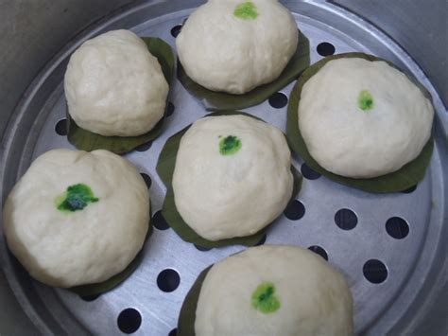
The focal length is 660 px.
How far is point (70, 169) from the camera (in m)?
0.44
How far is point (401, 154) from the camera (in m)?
0.46
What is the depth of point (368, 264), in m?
0.46
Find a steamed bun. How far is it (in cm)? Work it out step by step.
Location: (115, 85)
Edge pixels: (91, 40), (141, 133)
Size in pixels = sqrt((141 - 91)^2 + (133 - 40)^2) = 106 px
Real size ≈ 7.5 cm
Depth = focal length * real size / size in pixels = 660 * 7.5 / 106 = 46.7 cm
